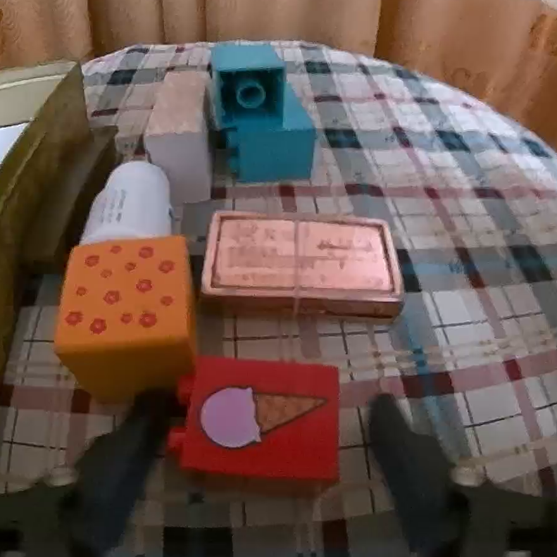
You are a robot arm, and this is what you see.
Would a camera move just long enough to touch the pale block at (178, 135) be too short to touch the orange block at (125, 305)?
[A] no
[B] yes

[A]

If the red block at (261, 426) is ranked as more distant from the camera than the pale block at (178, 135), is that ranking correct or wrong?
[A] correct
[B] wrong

[B]

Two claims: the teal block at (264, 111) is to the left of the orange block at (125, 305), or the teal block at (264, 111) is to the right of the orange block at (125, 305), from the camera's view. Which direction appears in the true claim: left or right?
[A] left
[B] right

[B]

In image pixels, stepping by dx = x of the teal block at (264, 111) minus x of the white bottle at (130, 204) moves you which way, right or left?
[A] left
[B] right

[B]

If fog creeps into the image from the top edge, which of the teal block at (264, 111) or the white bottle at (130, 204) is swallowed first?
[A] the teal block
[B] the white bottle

[A]

